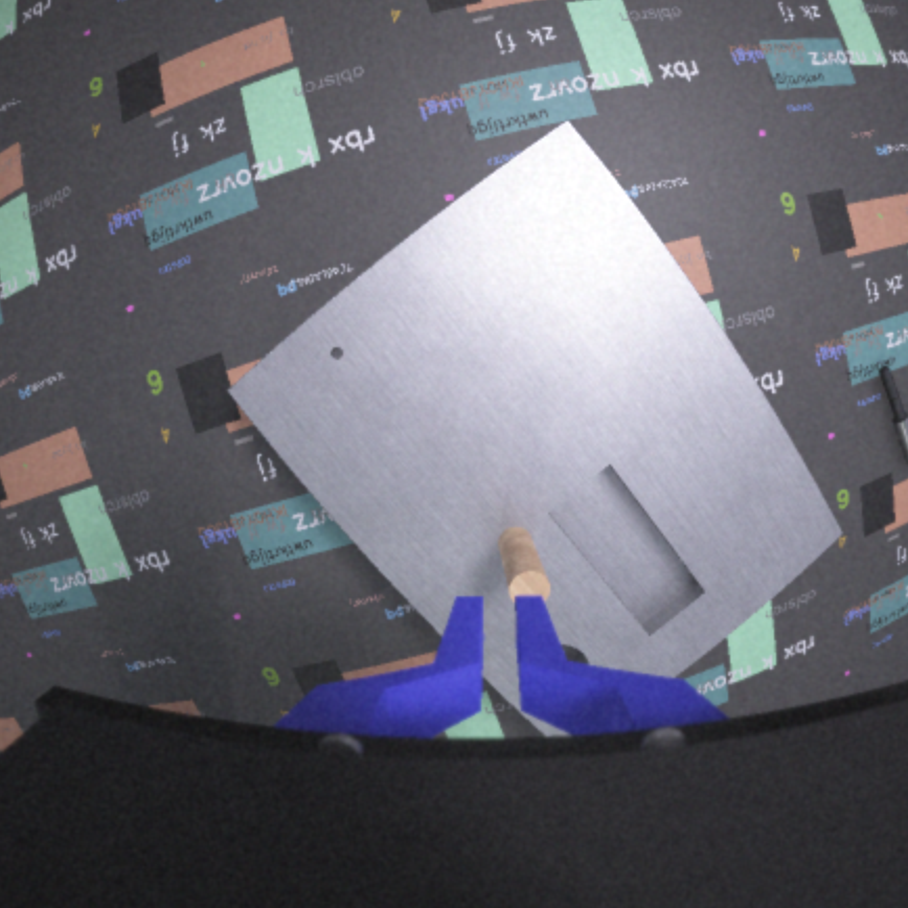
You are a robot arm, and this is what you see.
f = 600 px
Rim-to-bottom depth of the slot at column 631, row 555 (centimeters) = 1.1
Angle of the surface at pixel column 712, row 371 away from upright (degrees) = 90
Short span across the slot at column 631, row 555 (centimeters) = 2.9
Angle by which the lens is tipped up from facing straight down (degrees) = 12
